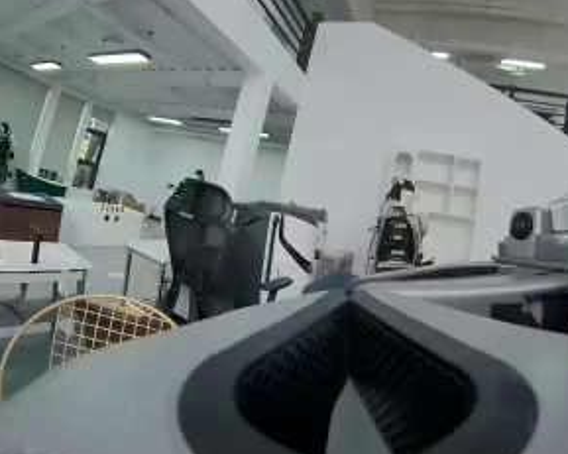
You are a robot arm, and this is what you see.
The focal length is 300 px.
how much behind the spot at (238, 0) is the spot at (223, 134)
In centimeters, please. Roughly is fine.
379 centimeters.
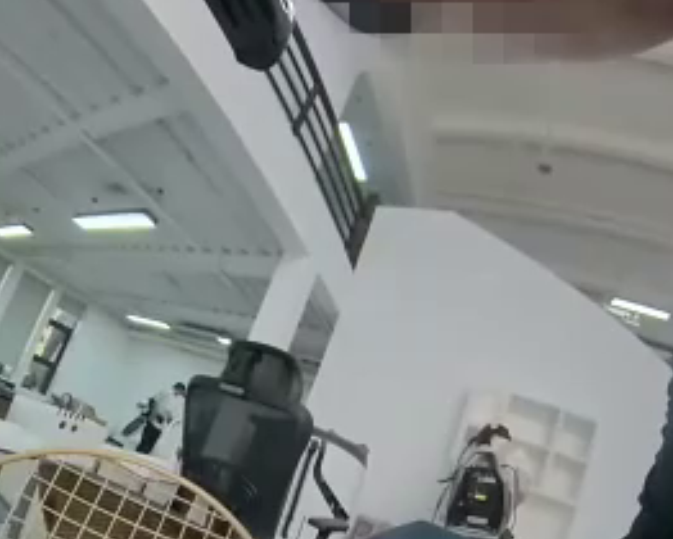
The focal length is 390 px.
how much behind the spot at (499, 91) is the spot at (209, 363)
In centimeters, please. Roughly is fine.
114 centimeters.
